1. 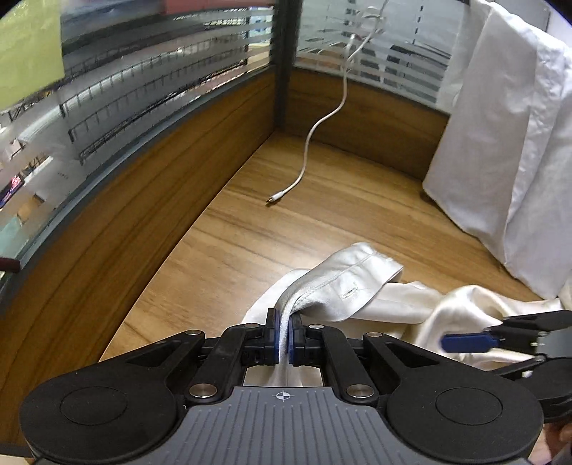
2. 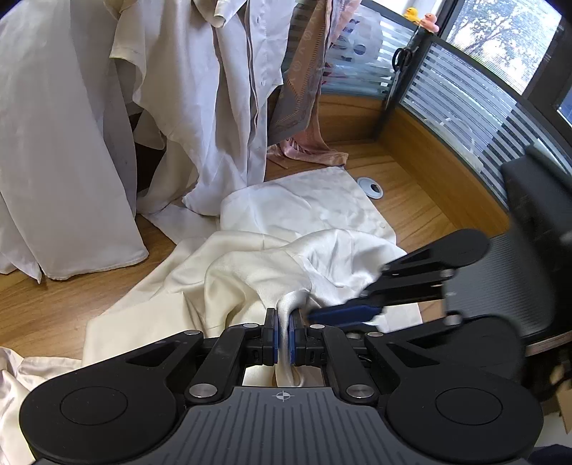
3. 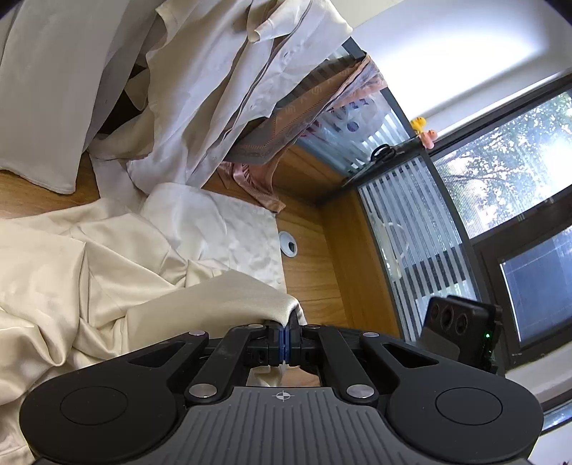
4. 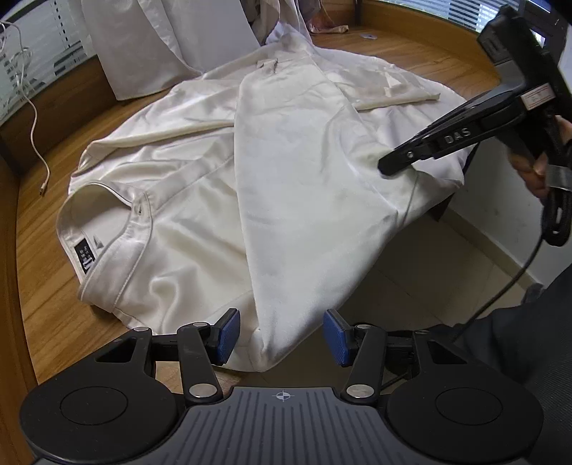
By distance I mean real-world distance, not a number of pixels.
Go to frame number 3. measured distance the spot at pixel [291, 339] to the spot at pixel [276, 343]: 0.7 cm.
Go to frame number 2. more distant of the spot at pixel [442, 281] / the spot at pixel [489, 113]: The spot at pixel [489, 113].
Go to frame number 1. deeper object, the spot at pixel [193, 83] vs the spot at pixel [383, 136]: The spot at pixel [383, 136].
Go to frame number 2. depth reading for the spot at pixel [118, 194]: 25.9 cm.
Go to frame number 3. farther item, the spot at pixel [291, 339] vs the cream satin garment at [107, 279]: The cream satin garment at [107, 279].
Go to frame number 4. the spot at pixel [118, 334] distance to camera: 18.0 cm.
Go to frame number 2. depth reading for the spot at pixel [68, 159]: 18.9 cm.
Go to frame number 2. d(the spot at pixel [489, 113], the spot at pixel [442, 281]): 51.0 cm.
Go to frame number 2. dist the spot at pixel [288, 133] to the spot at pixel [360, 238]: 22.3 cm.
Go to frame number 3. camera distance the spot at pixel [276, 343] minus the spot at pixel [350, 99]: -32.8 cm.
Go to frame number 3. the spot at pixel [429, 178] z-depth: 56.2 cm.
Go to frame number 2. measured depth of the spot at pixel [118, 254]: 29.5 cm.
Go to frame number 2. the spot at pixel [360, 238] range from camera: 38.3 cm.
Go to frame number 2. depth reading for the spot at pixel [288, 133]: 44.2 cm.
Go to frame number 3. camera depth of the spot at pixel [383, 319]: 59.0 cm.
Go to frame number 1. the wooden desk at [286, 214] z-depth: 34.7 cm.
